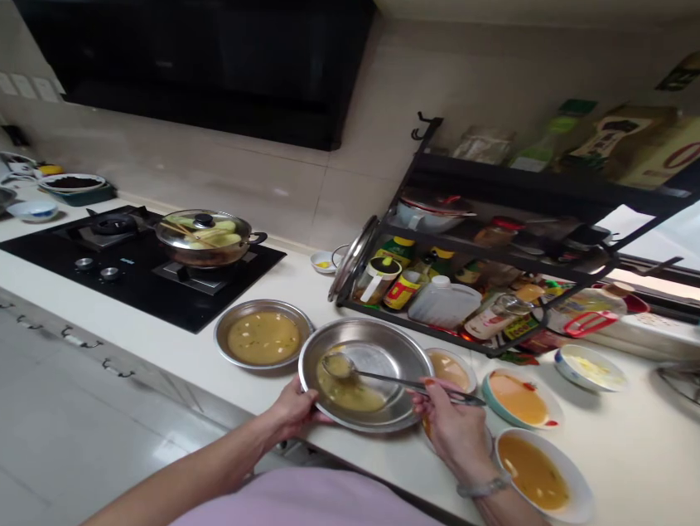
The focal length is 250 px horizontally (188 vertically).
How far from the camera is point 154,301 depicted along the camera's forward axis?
0.574 m

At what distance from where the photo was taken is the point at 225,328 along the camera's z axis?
1.800 ft

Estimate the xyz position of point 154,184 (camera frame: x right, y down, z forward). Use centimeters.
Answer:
(-92.0, -48.7, 103.3)

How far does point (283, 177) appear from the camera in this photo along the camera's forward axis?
1.042 m

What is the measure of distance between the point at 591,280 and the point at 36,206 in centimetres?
163.3

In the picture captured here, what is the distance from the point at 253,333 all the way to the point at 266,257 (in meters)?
0.365

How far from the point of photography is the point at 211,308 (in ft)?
1.981

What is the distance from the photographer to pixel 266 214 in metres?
1.028

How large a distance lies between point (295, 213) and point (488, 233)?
2.382 ft

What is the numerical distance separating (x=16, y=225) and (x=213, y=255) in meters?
0.826

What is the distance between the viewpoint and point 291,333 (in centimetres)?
59.6

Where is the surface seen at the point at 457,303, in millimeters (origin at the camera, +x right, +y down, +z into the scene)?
(247, 126, 674)

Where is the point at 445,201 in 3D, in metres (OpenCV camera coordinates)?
(0.184, -0.164, 0.550)

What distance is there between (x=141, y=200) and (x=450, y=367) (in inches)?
50.04

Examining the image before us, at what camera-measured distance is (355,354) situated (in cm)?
60.1

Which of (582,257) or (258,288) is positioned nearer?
(582,257)

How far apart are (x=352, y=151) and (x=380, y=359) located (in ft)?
2.149

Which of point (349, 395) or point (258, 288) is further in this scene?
point (258, 288)

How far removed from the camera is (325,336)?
548 mm

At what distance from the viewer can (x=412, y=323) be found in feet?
2.478
